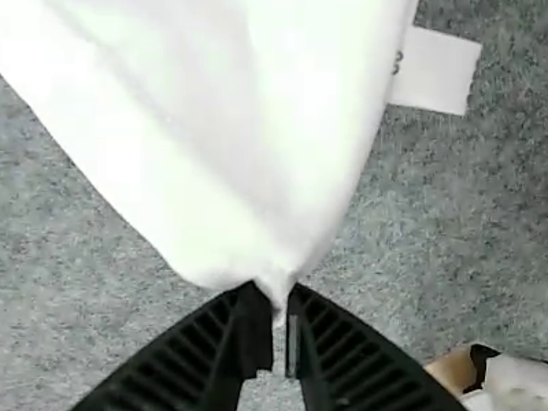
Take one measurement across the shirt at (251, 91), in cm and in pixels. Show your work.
Actual span ≈ 12.4 cm
Edges: (17, 91), (467, 91)
Span in the image = 467 - 17 = 450 px
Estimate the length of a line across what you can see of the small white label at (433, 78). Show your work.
Actual span ≈ 2.1 cm
Edges: (426, 108), (444, 34)
Span in the image = √((444 - 426)² + (108 - 34)²) = 76 px
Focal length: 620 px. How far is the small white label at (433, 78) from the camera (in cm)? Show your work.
Depth = focal length × actual span / span in the image = 620 × 2.1 / 76 = 17.1 cm
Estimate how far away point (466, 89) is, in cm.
18.0
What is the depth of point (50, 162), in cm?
18.5
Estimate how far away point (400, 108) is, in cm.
18.5
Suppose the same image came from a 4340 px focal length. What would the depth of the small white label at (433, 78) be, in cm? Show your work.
Depth = focal length × actual span / span in the image = 4340 × 2.1 / 76 = 119.9 cm
